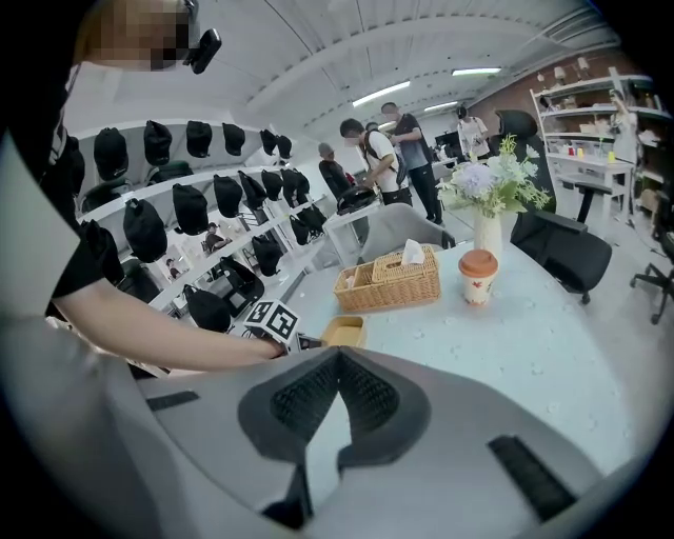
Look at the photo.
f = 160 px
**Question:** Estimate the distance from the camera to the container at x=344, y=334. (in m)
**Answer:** 0.43

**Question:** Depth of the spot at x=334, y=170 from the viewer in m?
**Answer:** 1.91

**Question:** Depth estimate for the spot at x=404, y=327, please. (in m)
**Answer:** 0.37

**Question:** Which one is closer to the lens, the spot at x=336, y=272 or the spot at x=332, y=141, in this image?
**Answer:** spot at x=336, y=272

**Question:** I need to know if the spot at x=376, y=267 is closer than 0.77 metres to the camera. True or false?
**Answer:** true

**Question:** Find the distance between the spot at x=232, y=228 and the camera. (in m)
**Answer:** 3.11

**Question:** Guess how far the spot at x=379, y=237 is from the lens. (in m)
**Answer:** 0.95

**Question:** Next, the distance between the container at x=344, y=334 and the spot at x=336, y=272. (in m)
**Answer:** 1.50

